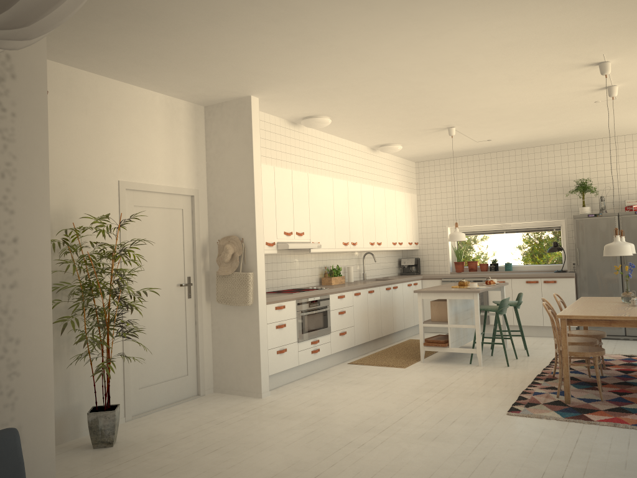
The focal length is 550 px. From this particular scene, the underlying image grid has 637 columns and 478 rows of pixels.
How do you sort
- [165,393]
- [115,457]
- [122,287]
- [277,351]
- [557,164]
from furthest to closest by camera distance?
[557,164] > [277,351] > [165,393] > [122,287] > [115,457]

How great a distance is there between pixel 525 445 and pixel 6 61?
368 centimetres

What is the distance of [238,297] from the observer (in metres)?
5.29

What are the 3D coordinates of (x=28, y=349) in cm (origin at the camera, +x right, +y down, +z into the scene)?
(-114, 45, 217)

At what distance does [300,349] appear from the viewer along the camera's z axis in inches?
233

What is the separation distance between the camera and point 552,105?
6171 mm

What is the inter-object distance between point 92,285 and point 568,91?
485 cm

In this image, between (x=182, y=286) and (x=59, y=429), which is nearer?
(x=59, y=429)

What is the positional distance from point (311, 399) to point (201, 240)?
1.88 metres

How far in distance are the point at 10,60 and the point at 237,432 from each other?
3070 mm

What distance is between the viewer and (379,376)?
19.5 feet

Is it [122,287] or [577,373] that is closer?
[122,287]

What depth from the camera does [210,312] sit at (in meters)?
5.57

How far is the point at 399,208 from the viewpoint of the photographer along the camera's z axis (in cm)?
897

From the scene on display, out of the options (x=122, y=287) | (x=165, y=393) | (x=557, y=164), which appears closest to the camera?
(x=122, y=287)

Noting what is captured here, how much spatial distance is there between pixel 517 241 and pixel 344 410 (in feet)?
17.7

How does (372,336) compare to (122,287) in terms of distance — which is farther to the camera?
(372,336)

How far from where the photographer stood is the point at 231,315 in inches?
214

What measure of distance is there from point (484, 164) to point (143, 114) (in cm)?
596

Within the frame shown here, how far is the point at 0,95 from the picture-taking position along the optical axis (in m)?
2.13

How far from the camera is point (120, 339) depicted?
4627 millimetres

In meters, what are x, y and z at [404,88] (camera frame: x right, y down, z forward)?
(0.82, -1.41, 5.31)

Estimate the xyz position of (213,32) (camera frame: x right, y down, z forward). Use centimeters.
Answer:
(-72, -140, 382)
